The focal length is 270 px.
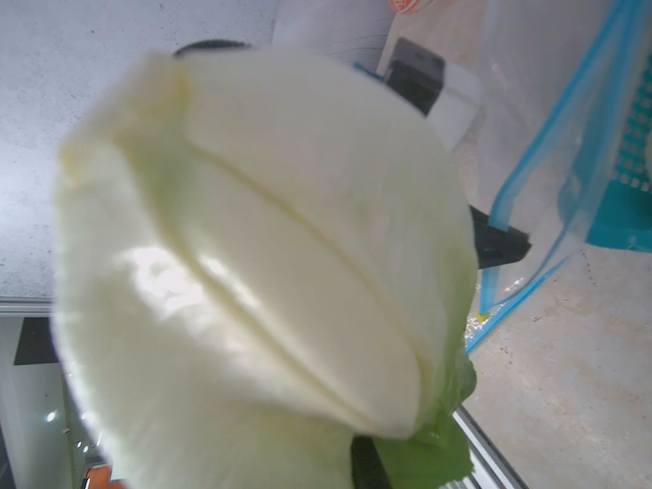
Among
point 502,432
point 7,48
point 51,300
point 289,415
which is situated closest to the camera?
point 289,415

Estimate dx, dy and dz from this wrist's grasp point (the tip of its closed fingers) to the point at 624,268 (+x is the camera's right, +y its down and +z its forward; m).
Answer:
(0.269, -0.034, 0.151)

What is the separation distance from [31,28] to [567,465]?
0.894 metres

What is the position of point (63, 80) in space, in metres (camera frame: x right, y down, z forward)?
(-0.449, -0.260, 0.486)

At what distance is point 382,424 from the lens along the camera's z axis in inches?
2.92

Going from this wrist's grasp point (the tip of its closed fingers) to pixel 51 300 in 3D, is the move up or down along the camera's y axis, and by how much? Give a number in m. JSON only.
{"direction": "down", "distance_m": 0.067}

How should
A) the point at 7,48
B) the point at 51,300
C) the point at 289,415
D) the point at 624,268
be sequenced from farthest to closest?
the point at 51,300 > the point at 7,48 > the point at 624,268 > the point at 289,415

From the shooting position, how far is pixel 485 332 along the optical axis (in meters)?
0.345

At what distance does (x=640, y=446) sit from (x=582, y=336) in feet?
0.282

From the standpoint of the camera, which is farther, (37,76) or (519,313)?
(37,76)

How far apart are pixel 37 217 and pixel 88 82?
10.69 inches

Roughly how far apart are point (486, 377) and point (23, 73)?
2.689 ft

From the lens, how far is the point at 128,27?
49.5 centimetres

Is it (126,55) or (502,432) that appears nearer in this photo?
(502,432)

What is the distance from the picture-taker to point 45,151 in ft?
1.674

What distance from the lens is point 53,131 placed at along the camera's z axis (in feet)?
1.650

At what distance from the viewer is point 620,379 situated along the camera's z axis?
0.237 meters

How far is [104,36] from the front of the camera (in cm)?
48.6

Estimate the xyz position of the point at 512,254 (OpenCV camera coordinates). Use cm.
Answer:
(13.0, 0.7, 18.8)

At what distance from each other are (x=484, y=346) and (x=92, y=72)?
0.749 meters

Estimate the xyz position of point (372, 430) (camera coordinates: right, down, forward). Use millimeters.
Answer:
(13, 49, 75)

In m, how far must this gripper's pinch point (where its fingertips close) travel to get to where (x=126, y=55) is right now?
0.659

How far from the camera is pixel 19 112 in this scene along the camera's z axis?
1.564 ft

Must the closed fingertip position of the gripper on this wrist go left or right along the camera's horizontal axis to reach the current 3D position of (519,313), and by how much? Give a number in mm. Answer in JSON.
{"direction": "right", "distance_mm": 226}

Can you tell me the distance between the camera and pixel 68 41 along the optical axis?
47.2 cm

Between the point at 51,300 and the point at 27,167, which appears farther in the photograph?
the point at 51,300

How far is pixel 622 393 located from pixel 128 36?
0.808 metres
